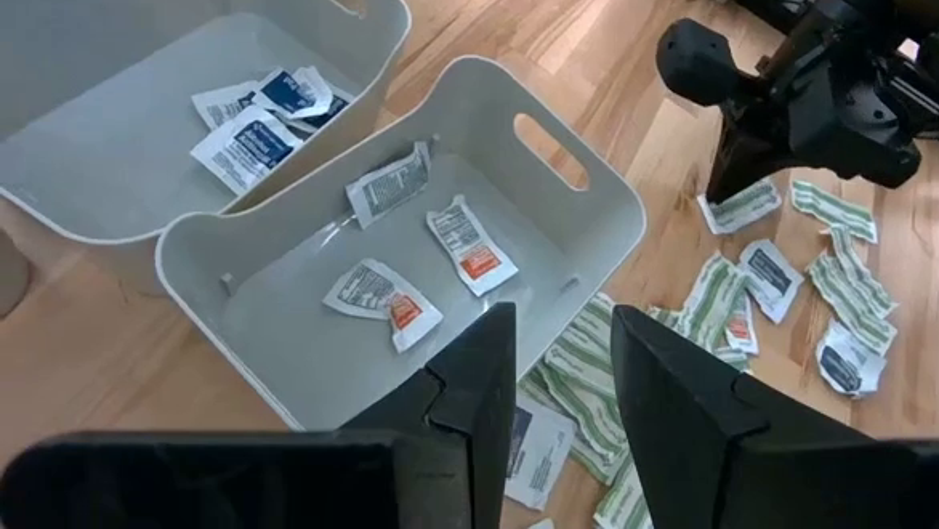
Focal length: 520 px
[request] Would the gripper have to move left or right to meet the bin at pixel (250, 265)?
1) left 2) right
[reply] 1
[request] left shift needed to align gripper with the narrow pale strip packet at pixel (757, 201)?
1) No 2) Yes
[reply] 1
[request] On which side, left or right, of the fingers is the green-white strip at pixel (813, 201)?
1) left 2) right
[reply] 2
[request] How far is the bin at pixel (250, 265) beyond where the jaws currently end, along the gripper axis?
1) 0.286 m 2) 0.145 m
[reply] 2
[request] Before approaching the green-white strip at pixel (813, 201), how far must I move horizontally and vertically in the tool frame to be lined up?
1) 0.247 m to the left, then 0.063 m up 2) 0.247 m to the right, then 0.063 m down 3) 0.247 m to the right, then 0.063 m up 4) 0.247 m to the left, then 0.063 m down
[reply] 2
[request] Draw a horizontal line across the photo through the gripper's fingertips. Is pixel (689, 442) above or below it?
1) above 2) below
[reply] 2
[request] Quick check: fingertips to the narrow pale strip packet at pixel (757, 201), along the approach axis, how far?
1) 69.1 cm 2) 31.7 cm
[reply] 2
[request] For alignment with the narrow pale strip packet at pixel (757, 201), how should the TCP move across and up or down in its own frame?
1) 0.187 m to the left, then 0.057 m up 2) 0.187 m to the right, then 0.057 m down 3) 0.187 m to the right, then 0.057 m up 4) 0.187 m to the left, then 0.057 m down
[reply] 2
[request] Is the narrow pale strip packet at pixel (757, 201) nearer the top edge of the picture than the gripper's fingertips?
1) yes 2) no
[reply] 1
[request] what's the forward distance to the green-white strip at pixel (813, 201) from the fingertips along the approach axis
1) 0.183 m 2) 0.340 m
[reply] 2
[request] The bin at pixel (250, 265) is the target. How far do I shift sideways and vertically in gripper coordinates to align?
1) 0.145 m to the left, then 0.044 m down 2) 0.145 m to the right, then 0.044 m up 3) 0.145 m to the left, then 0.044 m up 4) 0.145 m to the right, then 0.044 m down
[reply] 1
